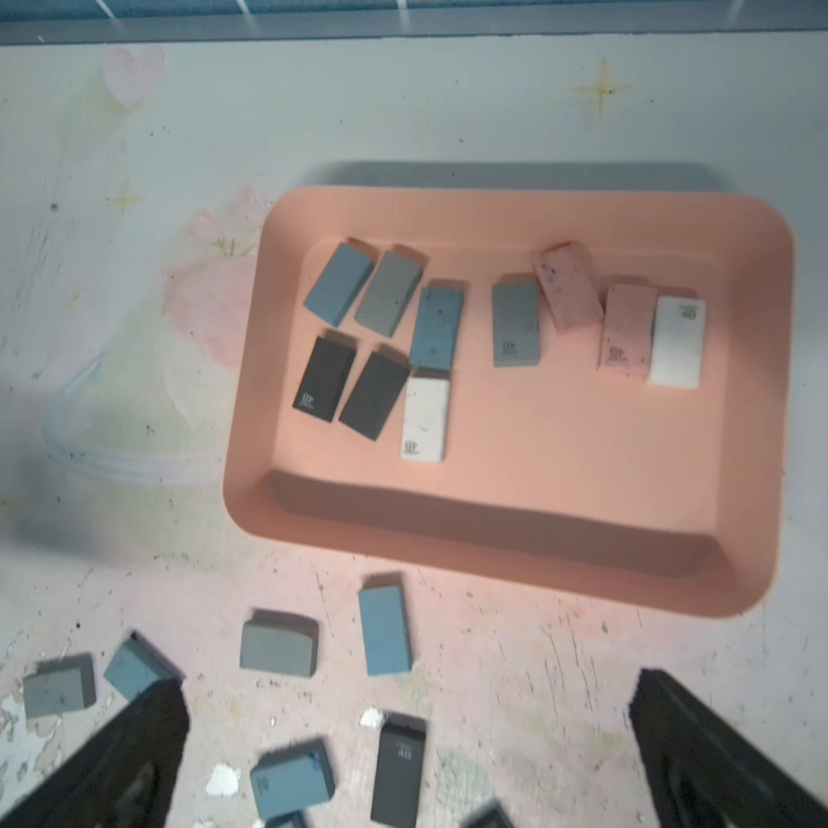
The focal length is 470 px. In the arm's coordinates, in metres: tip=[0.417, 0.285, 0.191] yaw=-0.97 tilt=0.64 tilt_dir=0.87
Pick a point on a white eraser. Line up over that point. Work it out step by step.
White eraser: pixel (426, 419)
Going straight down, the gripper lands at: (457, 574)
Offset right in the image ≈ -0.017 m
Offset up in the image ≈ 0.082 m
Image right, in the arm's axes = (cos(yaw), sin(yaw)) = (cos(-0.97), sin(-0.97)) = (0.565, -0.825)
Image up, in the arm's axes = (-sin(yaw), cos(yaw)) = (0.825, 0.565)
Move = offset right × image right + offset up × image up = -0.017 × (0.565, -0.825) + 0.082 × (0.825, 0.565) = (0.058, 0.060) m
Target = tip + move = (0.417, 0.285) + (0.058, 0.060) = (0.475, 0.345) m
Length of the move = √(0.058² + 0.060²) = 0.083 m
Already lined up (within 0.02 m)? 0.083 ≥ 0.02, so no
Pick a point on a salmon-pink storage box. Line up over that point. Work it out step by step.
Salmon-pink storage box: pixel (761, 401)
Going straight down, the gripper lands at: (457, 574)
Offset right in the image ≈ 0.151 m
Offset up in the image ≈ 0.084 m
Image right, in the arm's axes = (cos(yaw), sin(yaw)) = (cos(-0.97), sin(-0.97)) = (0.565, -0.825)
Image up, in the arm's axes = (-sin(yaw), cos(yaw)) = (0.825, 0.565)
Move = offset right × image right + offset up × image up = 0.151 × (0.565, -0.825) + 0.084 × (0.825, 0.565) = (0.155, -0.077) m
Target = tip + move = (0.417, 0.285) + (0.155, -0.077) = (0.572, 0.208) m
Length of the move = √(0.155² + (-0.077)²) = 0.173 m
Already lined up (within 0.02 m)? 0.173 ≥ 0.02, so no
